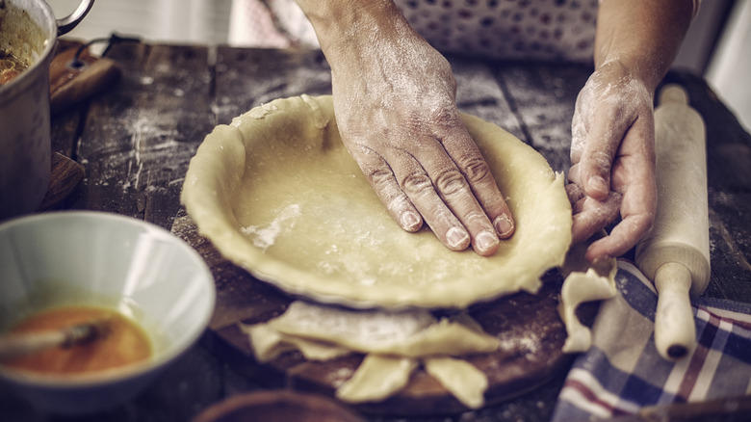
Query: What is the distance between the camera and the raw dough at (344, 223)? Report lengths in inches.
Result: about 24.5 in
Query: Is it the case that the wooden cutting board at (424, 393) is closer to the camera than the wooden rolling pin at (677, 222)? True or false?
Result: true
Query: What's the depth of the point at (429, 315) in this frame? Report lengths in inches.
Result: about 20.9 in
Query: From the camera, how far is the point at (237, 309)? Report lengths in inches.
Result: about 21.3 in
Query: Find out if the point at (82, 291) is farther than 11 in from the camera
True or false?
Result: true
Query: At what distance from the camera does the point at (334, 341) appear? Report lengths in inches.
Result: about 20.2 in
